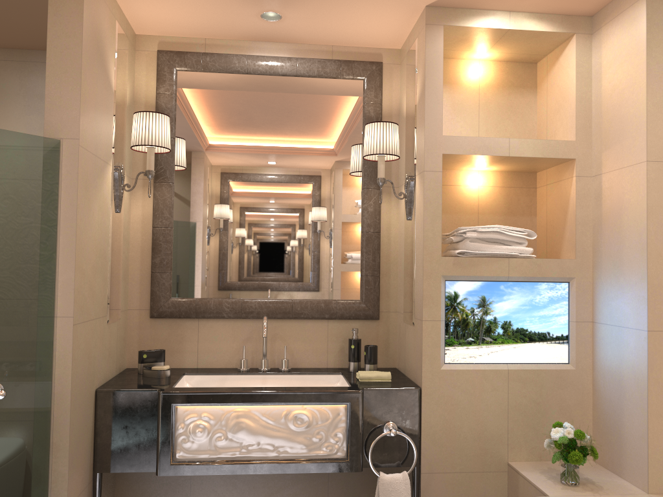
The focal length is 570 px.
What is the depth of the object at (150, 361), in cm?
267.0
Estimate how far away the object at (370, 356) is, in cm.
272.4
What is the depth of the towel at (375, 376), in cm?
258.3
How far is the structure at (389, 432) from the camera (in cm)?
236.3
